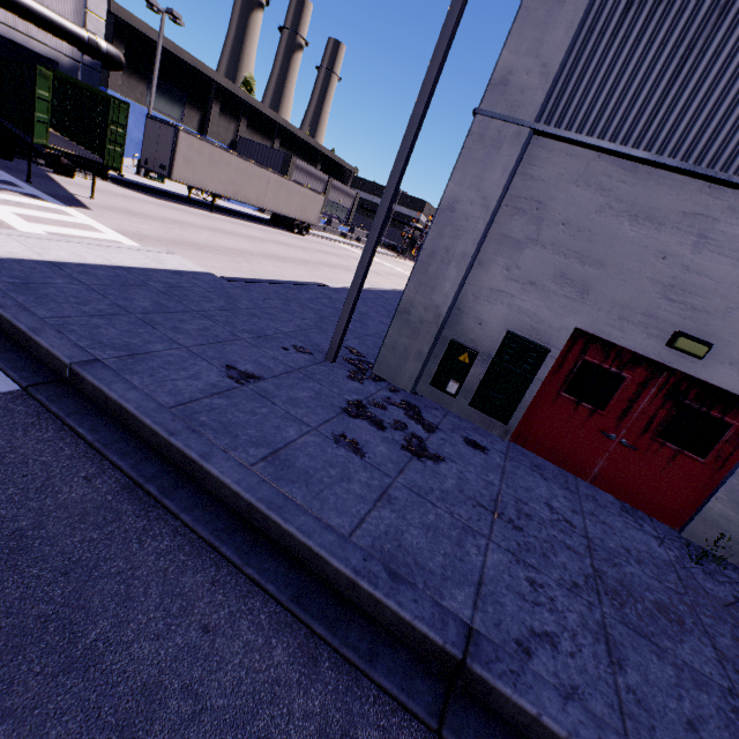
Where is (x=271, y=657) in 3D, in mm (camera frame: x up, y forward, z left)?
(-2031, 2605, 688)

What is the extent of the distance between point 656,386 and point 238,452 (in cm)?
641

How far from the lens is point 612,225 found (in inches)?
227

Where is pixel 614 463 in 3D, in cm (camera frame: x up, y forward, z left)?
(-164, 643, -427)

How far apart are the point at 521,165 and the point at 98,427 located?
7.03 m

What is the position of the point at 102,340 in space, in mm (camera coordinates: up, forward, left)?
(401, 5027, 3637)

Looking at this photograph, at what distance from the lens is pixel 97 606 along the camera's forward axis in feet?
8.20

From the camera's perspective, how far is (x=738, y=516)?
5.75 meters

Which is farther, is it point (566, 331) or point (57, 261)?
point (57, 261)

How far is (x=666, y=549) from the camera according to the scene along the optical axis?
18.1ft

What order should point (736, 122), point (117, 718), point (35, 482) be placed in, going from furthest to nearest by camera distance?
point (736, 122), point (35, 482), point (117, 718)

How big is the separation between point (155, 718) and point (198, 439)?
227cm

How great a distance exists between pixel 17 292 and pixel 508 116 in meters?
7.86

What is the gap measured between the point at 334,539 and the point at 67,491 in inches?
91.8

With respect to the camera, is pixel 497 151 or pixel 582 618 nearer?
pixel 582 618

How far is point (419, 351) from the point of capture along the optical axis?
7184mm

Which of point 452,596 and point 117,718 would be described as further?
point 452,596

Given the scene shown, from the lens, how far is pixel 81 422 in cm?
383

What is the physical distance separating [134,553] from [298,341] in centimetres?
530

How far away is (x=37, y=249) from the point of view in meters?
7.07

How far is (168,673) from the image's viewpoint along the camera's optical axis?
2.32 meters

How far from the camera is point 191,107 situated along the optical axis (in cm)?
3684

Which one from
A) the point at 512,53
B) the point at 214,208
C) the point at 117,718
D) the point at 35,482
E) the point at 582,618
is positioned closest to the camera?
the point at 117,718
